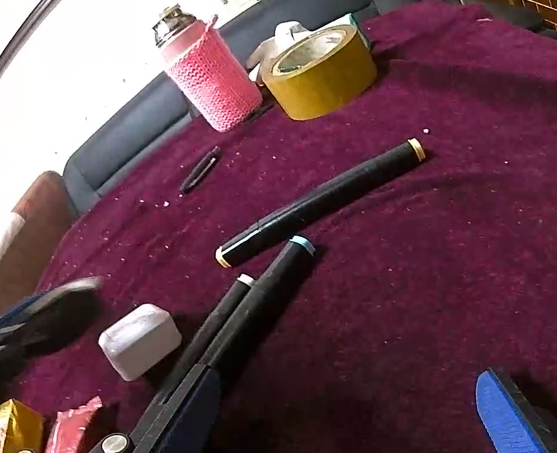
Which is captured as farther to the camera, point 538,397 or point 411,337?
point 411,337

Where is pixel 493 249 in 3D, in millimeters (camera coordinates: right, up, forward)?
(92, -8, 137)

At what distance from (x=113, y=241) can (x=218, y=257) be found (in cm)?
28.5

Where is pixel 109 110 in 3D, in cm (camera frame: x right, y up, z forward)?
(-86.0, 58.7, 161.9)

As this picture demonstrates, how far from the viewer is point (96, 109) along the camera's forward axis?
63.33 inches

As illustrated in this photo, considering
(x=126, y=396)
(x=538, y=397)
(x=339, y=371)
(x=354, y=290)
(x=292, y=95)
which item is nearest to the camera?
(x=538, y=397)

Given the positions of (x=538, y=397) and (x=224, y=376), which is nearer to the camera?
(x=538, y=397)

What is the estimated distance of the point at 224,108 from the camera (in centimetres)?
44.0

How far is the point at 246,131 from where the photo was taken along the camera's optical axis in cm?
41.5

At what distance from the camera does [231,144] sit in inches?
16.32

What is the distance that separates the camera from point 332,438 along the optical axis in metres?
0.123

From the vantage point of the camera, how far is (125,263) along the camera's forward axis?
377 mm

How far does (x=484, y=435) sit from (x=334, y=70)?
0.303 m

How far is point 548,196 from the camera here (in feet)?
0.441

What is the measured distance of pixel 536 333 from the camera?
102 mm

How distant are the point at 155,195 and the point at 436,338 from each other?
41.4 cm

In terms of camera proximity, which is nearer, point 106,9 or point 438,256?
point 438,256

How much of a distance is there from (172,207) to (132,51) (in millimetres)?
1458

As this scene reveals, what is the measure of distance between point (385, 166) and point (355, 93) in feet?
0.476

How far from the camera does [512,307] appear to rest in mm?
115

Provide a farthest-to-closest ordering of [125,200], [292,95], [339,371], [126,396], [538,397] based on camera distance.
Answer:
[125,200], [292,95], [126,396], [339,371], [538,397]

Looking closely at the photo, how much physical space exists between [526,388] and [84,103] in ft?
6.438

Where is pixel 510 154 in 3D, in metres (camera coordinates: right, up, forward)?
(0.123, 0.043, 0.165)
